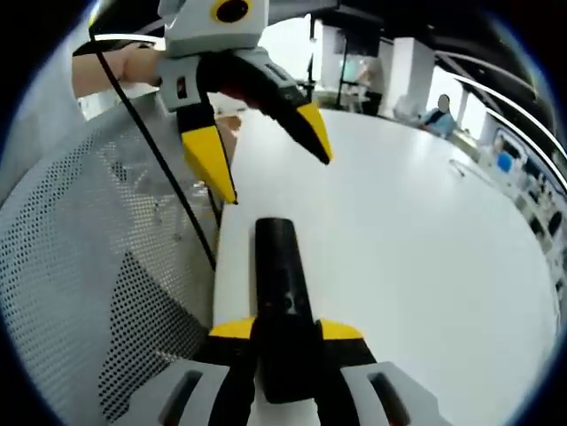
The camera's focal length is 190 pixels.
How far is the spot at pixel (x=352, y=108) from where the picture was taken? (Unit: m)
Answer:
It's about 1.770 m away.
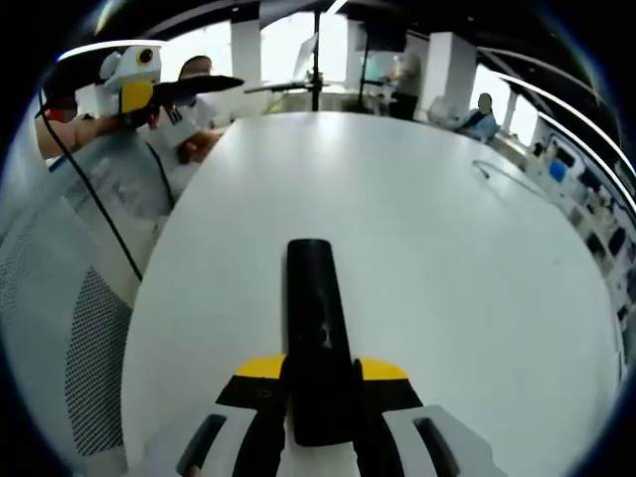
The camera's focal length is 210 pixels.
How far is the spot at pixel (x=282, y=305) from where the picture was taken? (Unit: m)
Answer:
It's about 0.150 m away.
